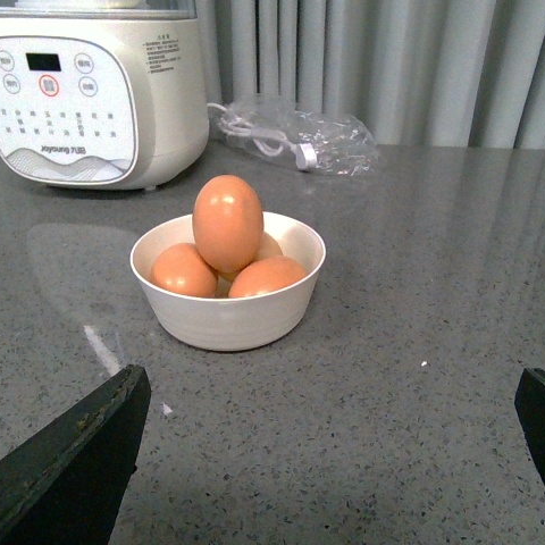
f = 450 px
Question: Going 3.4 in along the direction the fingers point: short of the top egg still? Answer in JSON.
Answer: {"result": true}

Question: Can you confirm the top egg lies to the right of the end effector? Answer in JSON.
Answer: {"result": false}

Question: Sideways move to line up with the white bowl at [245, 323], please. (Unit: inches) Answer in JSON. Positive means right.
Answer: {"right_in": -1.2}

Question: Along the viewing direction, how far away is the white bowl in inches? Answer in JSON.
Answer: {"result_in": 9.7}

